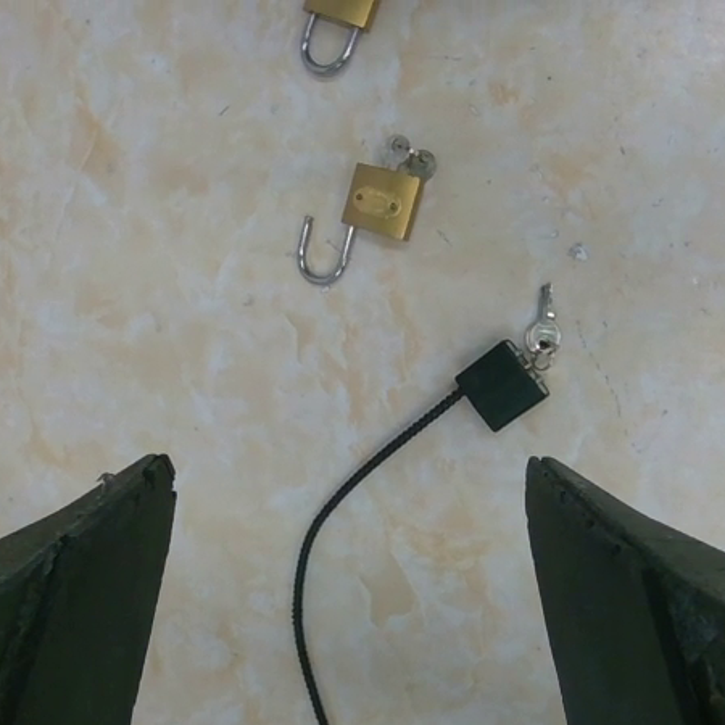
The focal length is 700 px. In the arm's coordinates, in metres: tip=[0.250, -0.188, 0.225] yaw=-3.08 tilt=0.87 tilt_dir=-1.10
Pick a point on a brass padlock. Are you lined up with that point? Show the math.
Brass padlock: pixel (381, 197)
Spot straight below the gripper: (525, 394)
Gap right in the image ~ -0.073 m
Gap up in the image ~ 0.095 m
Image right, in the arm's axes = (cos(yaw), sin(yaw)) = (cos(-3.08), sin(-3.08)) = (-0.998, -0.062)
Image up, in the arm's axes = (-sin(yaw), cos(yaw)) = (0.062, -0.998)
Move = gap right * image right + gap up * image up = -0.073 * (-0.998, -0.062) + 0.095 * (0.062, -0.998) = (0.079, -0.090) m
Target = tip + move = (0.250, -0.188) + (0.079, -0.090) = (0.329, -0.278) m
Length of the move = sqrt(0.079**2 + (-0.090)**2) = 0.120 m
Lined up (within 0.02 m)? 0.120 >= 0.02, so no
